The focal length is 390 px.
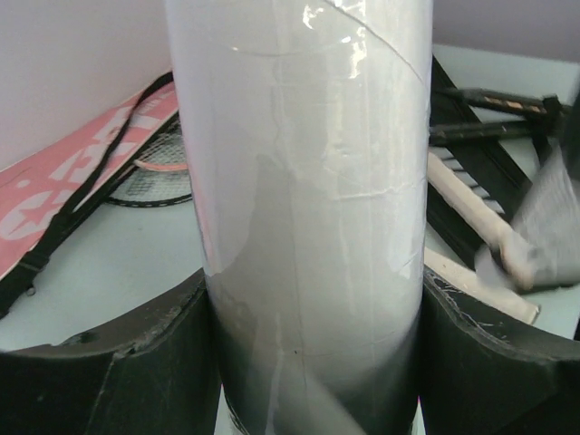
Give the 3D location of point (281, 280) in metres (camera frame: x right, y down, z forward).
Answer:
(-0.002, 0.013, 0.083)

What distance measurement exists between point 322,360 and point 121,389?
0.136 feet

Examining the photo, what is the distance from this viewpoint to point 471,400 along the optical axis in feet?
0.251

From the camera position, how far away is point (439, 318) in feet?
0.314

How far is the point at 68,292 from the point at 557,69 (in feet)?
2.411

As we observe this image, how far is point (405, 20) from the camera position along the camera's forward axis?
0.073m

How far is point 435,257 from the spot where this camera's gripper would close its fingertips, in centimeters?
23.6

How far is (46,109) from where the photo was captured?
0.635 metres

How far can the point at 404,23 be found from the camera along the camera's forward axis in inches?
2.87

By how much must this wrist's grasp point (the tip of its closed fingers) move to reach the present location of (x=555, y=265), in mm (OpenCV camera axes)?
(118, 5, 30)

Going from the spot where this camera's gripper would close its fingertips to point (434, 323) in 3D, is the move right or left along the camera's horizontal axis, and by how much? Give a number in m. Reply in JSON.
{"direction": "right", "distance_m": 0.026}

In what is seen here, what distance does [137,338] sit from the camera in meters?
0.077

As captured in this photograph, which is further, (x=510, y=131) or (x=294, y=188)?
(x=510, y=131)

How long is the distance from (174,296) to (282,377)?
35mm

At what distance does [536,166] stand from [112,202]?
1.742 ft

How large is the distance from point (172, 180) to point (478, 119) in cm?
41.6

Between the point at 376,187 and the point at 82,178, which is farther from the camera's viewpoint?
the point at 82,178

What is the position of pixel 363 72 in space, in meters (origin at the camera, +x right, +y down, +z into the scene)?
(0.014, -0.027, 0.072)

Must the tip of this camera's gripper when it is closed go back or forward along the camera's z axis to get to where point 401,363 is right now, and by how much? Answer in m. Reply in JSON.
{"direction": "back", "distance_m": 0.051}

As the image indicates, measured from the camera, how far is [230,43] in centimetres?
7.2

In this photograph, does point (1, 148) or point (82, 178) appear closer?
point (82, 178)

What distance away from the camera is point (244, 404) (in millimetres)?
103

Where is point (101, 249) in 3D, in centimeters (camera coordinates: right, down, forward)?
(-22.0, 3.8, 48.0)

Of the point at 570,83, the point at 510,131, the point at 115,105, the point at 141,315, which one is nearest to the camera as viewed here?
the point at 141,315

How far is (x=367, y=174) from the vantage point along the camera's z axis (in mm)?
77

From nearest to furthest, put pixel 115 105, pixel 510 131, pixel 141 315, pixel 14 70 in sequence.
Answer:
pixel 141 315 < pixel 510 131 < pixel 14 70 < pixel 115 105

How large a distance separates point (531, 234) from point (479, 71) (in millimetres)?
513
